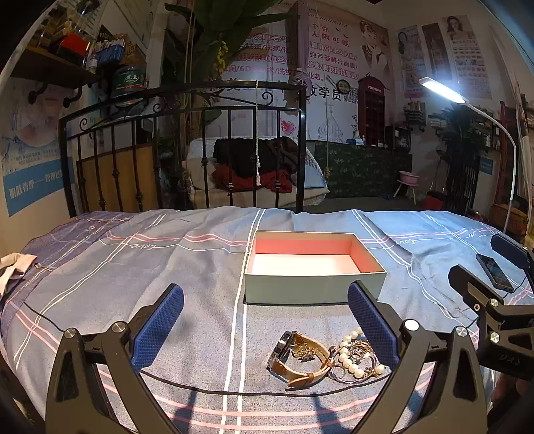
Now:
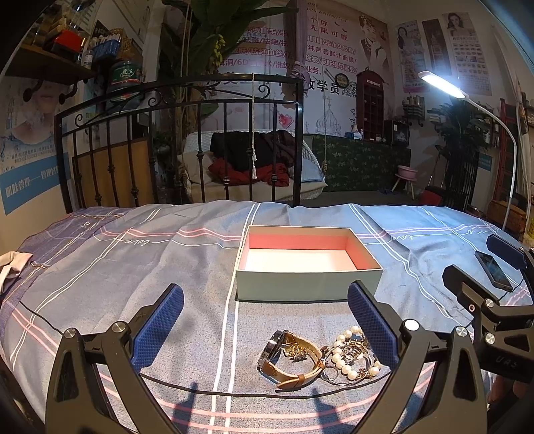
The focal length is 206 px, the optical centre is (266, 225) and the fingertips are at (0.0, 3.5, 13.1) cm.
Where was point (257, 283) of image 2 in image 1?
[265, 286]
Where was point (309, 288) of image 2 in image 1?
[315, 291]
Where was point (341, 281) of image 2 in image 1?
[346, 284]
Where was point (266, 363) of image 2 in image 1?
[276, 362]
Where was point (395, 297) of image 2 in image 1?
[399, 299]
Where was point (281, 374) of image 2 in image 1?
[291, 373]
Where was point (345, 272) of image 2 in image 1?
[350, 276]
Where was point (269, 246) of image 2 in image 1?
[275, 251]
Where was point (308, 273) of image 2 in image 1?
[315, 276]
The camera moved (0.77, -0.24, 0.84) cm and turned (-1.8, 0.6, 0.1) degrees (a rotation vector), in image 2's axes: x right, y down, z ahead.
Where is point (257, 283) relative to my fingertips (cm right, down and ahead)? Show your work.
Match in image 1: (265, 286)
Lens distortion: small
Corrected for the turn = (265, 286) rotated by (1.8, -0.6, -0.1) degrees = (263, 279)
Parallax in x = 263 - 257 = 6 px, too small to triangulate
Depth ≈ 25.1 cm
Right of the camera ≈ -1.1 cm
Down from the camera ≈ 7.3 cm
From the fingertips = (right, down, depth) - fingertips = (-1.1, 7.3, 25.1) - (0.0, 3.5, 13.1) = (-1.1, 3.8, 12.0) cm
If I closed now, would that point be between the fingertips? no
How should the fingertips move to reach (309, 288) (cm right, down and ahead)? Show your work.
Match in image 1: (315, 291)
Lens distortion: small
Corrected for the turn = (315, 291) rotated by (1.8, -0.6, -0.1) degrees = (312, 284)
Parallax in y = 284 - 288 = -4 px, too small to triangulate
Depth ≈ 25.2 cm
Right of the camera ≈ 5.5 cm
Down from the camera ≈ 8.2 cm
From the fingertips = (right, down, depth) - fingertips = (5.5, 8.2, 25.2) - (0.0, 3.5, 13.1) = (5.5, 4.7, 12.1) cm
If I closed now, would that point be between the fingertips? no
